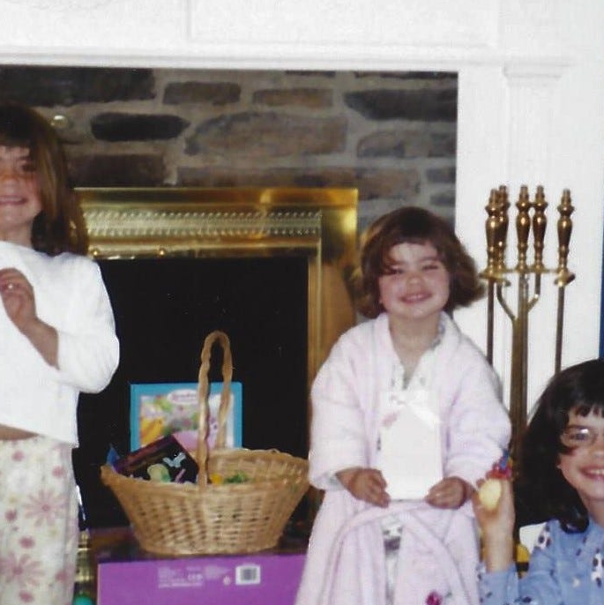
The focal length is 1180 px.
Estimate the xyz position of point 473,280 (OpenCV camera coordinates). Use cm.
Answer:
(32, -4, 220)

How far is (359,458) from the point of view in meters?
2.11

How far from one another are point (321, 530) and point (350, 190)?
0.75m

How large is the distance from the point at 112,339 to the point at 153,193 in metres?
0.45

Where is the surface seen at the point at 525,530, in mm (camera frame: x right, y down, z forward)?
(492, 502, 2585)

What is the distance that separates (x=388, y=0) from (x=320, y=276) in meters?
0.59

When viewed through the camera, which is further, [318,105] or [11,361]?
[318,105]

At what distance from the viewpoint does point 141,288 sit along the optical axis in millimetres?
2559

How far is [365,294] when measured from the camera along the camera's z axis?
2234 mm

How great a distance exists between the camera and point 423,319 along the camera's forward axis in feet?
7.12

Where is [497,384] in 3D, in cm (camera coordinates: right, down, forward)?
(37, 16, 224)

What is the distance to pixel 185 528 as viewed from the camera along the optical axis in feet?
7.73

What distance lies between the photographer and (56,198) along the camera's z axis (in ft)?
6.97

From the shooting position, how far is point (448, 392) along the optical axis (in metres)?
2.15

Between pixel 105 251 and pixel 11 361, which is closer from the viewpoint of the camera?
pixel 11 361

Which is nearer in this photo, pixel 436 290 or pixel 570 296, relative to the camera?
pixel 436 290

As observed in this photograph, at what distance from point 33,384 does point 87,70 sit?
714 mm

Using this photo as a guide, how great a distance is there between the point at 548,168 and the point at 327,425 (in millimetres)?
778

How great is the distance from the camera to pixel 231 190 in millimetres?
2481

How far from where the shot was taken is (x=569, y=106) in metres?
2.48

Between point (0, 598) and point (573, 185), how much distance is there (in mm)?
1414
